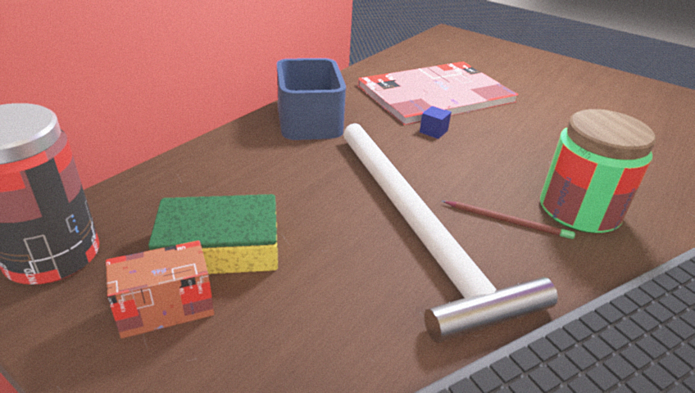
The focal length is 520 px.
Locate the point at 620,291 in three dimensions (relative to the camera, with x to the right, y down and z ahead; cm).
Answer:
(23.3, 8.1, 44.3)

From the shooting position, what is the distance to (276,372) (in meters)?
0.38

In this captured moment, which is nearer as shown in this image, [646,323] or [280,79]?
[646,323]

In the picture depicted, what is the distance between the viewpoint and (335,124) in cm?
64.7

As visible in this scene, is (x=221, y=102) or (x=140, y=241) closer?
(x=140, y=241)

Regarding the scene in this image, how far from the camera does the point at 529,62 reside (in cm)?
91.0

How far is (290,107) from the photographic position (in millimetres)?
624

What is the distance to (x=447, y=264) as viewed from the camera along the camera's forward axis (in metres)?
0.45

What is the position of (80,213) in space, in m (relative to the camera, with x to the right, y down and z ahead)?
(-0.221, 0.014, 0.428)

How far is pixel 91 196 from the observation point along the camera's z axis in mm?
536

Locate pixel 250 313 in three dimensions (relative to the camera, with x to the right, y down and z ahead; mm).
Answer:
(-79, 96, 420)

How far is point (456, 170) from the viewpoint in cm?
61.1

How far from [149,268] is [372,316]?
0.18 metres

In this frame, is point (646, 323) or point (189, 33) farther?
point (189, 33)

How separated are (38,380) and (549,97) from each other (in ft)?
2.41

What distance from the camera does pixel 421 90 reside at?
76.0 cm

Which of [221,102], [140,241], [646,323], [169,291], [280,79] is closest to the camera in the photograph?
[169,291]

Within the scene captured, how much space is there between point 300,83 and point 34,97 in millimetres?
359

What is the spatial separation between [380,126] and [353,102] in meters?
0.08

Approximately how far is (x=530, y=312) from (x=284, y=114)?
0.37 metres

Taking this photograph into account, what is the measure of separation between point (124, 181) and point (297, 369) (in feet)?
1.01

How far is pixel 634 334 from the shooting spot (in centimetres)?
40.1

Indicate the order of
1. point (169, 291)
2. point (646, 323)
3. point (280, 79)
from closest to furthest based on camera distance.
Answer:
point (169, 291) < point (646, 323) < point (280, 79)
